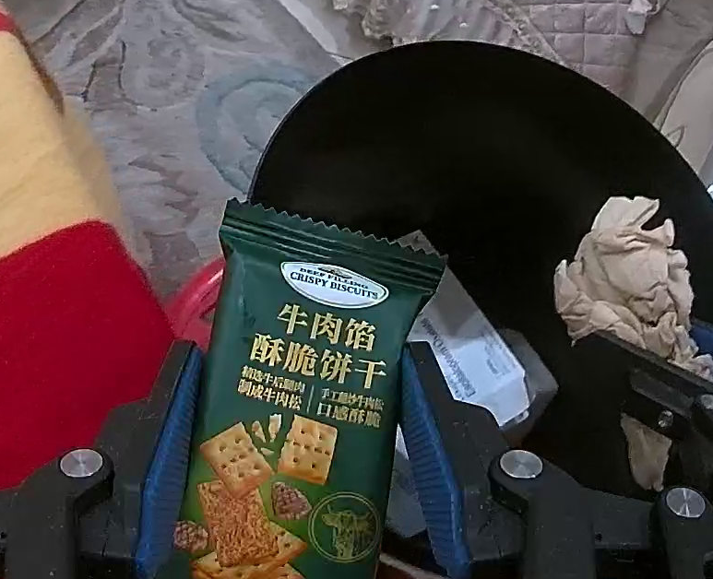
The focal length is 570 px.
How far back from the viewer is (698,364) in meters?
0.154

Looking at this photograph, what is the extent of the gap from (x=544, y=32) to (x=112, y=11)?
66.5 centimetres

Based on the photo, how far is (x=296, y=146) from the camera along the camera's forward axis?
186 millimetres

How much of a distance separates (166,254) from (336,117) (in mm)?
513

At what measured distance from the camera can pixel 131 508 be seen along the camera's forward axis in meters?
0.073

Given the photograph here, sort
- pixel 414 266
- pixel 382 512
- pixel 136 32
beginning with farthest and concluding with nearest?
pixel 136 32, pixel 414 266, pixel 382 512

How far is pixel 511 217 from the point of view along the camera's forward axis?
0.293m

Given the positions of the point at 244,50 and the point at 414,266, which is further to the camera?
the point at 244,50

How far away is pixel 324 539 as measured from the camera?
0.329ft

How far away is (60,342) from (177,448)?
0.048 m

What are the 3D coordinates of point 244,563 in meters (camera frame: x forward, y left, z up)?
(0.094, 0.019, -0.051)

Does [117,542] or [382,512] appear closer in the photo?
[117,542]

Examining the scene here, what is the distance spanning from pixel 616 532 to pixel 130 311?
0.114 metres

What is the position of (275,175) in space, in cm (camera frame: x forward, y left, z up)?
(17.7, 2.6, 3.6)

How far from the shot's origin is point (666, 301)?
5.94 inches

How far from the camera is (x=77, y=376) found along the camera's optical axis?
4.61 inches

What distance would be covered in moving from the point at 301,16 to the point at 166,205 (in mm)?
414

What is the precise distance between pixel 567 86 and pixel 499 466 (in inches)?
7.69

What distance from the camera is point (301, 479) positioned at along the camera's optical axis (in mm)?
103

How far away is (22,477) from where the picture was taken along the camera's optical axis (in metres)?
0.103

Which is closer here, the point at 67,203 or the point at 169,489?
the point at 169,489

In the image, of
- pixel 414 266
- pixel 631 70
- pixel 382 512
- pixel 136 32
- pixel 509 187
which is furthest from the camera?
pixel 136 32

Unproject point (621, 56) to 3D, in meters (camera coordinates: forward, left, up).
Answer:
(0.514, -0.284, 0.233)
